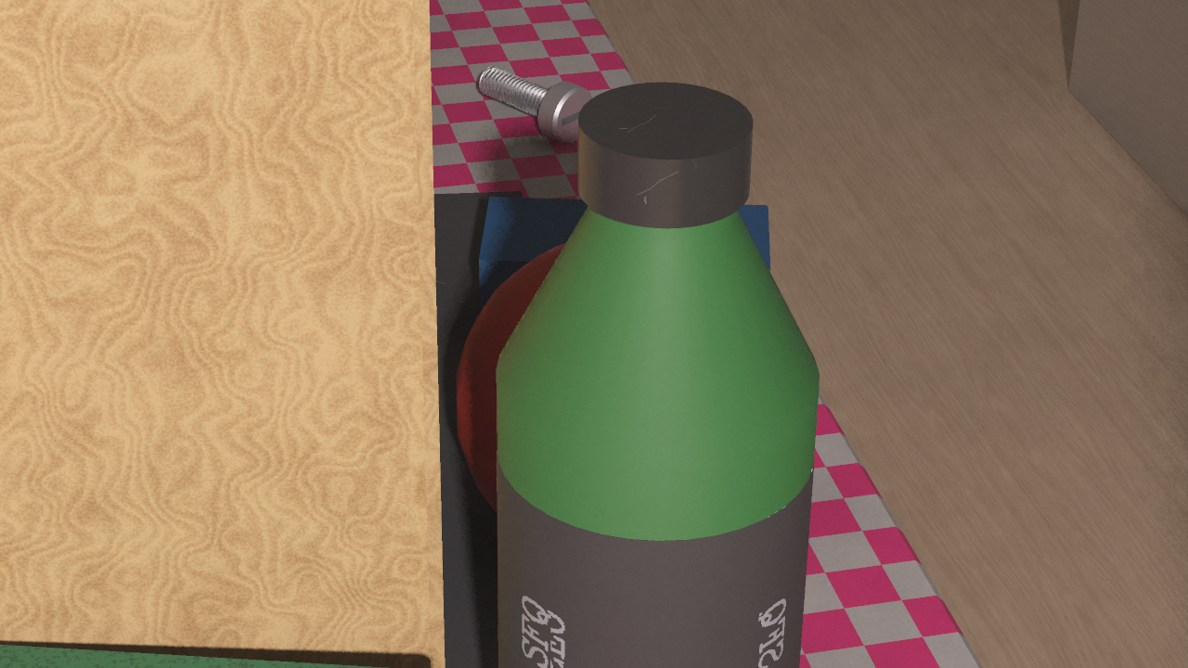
What's the straight distance from the bolt located at (539, 101) over to the point at (760, 583)? No need to be exact.
around 362 millimeters
Let me know the depth of the bottle located at (656, 412). No need to be exact.
around 418 millimeters
What's the camera's distance to the bolt located at (539, 101)? No need to be exact.
around 779 millimeters
The point at (979, 260) — depth? No need to be exact.
around 1987 millimeters
What distance separates the point at (778, 597) from the camera? No need to be exact.
around 447 millimeters
So how far away from us is the point at (139, 655) in this picture? No need to be exact.
around 515 millimeters
